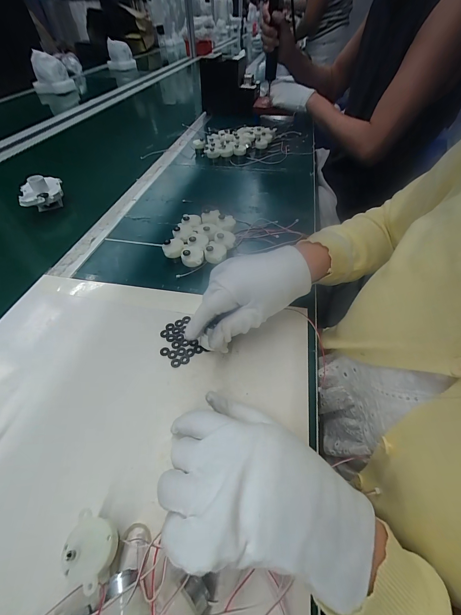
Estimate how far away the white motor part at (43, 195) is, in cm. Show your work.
Edge pixels: (18, 195), (63, 195)
Real size ≈ 8.5 cm
Apparent size = 63 − 18 = 45 px
Focal length ≈ 260 px
Distance from the camera = focal length × real size ÷ apparent size = 260 × 8.5 ÷ 45 = 49.1 cm
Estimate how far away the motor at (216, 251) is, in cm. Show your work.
Edge pixels: (214, 241), (215, 264)
Real size ≈ 3.4 cm
Apparent size = √((215 − 214)² + (264 − 241)²) = 23 px
Distance from the camera = focal length × real size ÷ apparent size = 260 × 3.4 ÷ 23 = 38.4 cm
